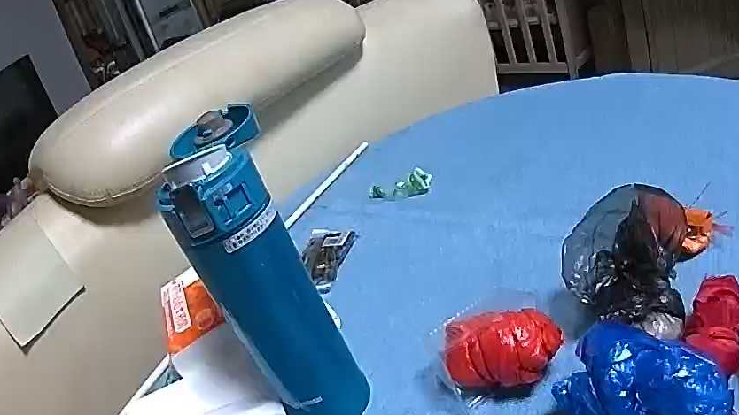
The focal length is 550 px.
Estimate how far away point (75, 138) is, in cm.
52.0
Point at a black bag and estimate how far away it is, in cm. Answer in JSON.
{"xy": [625, 257], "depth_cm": 36.1}
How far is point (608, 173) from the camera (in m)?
0.569
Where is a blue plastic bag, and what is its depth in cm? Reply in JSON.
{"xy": [651, 386], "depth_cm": 27.0}
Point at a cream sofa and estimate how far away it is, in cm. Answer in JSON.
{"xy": [76, 380], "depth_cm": 53.6}
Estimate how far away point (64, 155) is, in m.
0.515
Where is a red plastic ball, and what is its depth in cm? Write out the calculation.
Pixel: (502, 348)
Endpoints: (442, 356), (560, 347)
Size in the image = sqrt((560 - 442)**2 + (356 - 347)**2) = 118 px
True size ~ 8.0 cm
Depth = focal length * true size / size in the image = 550 * 8.0 / 118 = 37.3 cm
